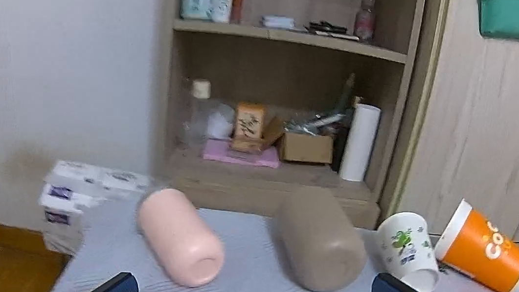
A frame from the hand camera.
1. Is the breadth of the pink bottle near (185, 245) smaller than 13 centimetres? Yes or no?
Yes
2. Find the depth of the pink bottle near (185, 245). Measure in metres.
Approximately 0.32 metres
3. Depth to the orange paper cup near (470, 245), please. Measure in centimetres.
Approximately 38 centimetres
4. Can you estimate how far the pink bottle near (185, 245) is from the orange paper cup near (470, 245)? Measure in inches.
Approximately 13 inches
